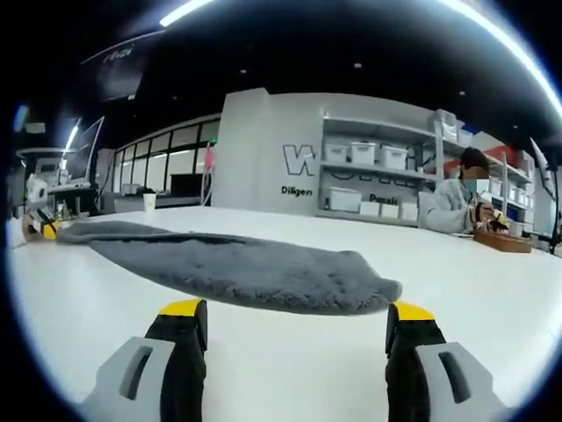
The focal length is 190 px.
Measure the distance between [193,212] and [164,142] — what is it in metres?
4.50

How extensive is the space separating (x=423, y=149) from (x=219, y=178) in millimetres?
3232

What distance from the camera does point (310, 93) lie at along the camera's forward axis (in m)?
2.47

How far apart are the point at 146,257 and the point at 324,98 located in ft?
10.00

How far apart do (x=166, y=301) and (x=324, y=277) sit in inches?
7.35

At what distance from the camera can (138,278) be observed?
0.16 meters

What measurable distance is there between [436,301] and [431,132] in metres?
2.83

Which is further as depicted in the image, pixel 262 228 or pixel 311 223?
pixel 311 223

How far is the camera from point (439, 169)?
5.303 ft

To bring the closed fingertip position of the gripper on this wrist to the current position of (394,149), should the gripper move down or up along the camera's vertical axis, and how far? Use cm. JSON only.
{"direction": "up", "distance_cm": 83.7}

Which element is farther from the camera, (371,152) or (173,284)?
(371,152)

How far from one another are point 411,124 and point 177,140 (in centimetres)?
486.3

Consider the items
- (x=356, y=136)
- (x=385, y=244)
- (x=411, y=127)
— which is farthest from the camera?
(x=356, y=136)

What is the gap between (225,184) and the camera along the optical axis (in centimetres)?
274.6

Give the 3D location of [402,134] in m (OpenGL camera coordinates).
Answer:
(1.423, 1.093, -1.887)

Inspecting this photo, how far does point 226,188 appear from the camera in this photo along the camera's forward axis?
2.75 m

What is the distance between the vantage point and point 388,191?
240.2 cm

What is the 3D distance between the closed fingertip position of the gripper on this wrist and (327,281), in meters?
0.09

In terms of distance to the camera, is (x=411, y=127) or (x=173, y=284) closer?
(x=173, y=284)

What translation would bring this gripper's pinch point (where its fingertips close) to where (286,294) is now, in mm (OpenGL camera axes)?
(-16, -21, -52)

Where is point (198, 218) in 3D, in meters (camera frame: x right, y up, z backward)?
(-0.352, 0.003, -0.644)

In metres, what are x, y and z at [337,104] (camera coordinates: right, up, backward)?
(0.712, 1.779, -2.409)

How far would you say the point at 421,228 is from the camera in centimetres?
111.8

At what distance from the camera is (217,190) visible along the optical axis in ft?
9.10

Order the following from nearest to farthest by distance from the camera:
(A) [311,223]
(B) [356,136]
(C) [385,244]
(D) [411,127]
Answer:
(C) [385,244]
(A) [311,223]
(D) [411,127]
(B) [356,136]

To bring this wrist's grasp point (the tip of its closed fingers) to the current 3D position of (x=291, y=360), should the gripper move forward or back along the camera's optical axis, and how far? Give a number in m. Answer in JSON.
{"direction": "back", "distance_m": 0.027}

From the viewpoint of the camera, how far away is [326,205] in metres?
2.31
